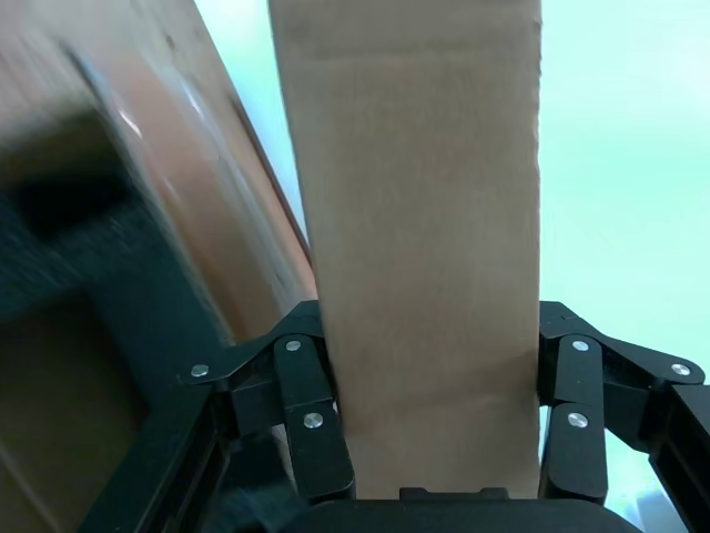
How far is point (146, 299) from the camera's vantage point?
510mm

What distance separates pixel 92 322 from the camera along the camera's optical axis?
1.699 feet

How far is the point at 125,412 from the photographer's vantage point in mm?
521

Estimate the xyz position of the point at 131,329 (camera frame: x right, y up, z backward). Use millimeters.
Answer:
(-233, -66, -521)

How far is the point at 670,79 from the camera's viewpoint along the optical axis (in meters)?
0.335

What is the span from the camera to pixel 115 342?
530 mm

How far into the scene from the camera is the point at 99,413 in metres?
0.497

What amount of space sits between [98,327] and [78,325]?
0.019 meters

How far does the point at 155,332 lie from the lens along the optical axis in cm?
51.8

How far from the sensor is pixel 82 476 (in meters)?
0.464

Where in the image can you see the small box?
[423, 221]

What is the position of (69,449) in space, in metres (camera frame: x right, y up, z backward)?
(-0.265, -0.170, -0.463)

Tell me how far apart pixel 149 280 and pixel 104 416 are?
14.5 cm
